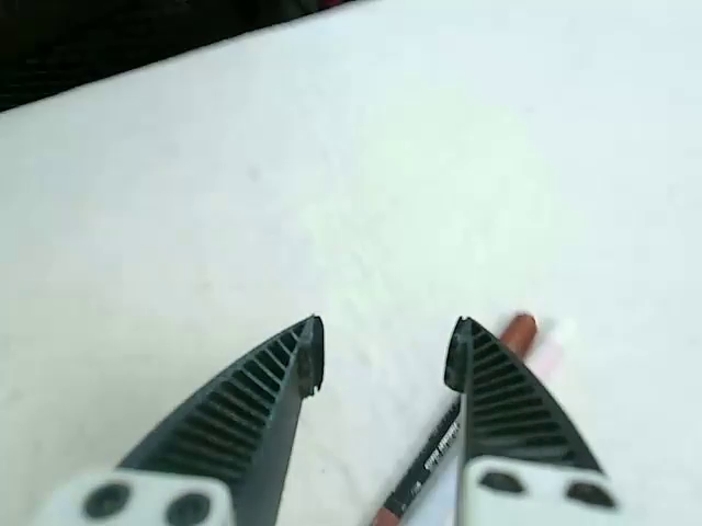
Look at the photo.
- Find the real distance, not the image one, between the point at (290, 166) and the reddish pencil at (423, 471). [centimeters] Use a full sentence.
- From the point at (290, 166) to the reddish pencil at (423, 471) it is 21.1cm.
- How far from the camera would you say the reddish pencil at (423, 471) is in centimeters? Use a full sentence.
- As far as I can tell, the reddish pencil at (423, 471) is 23.4cm from the camera.
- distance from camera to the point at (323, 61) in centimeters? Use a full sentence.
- The point at (323, 61) appears at a camera distance of 38.0cm.
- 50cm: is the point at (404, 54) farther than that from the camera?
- No.
